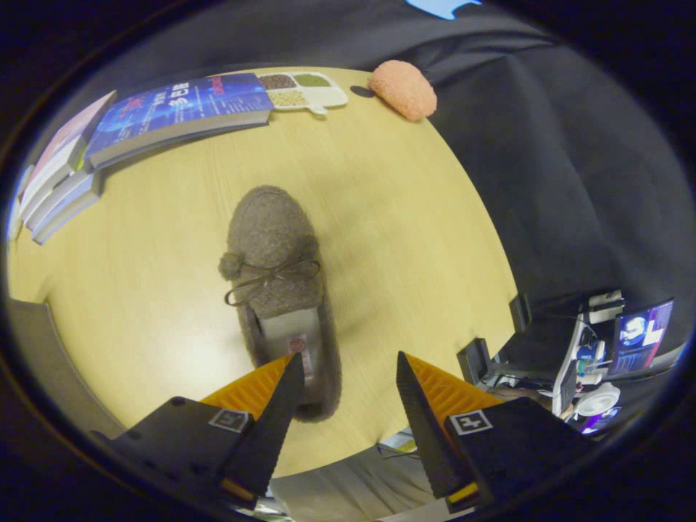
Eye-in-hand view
distance from camera to the spot at pixel (272, 158):
28 cm
the spot at pixel (533, 137) or the spot at pixel (546, 198) farther away:
the spot at pixel (546, 198)
depth to the spot at pixel (392, 297):
29 cm
nearest to cam (the spot at pixel (539, 224)|the spot at pixel (330, 272)):
the spot at pixel (330, 272)
the spot at pixel (346, 333) camera range:
25 cm
real distance the spot at pixel (539, 224) to the spot at pixel (533, 137):
41 cm
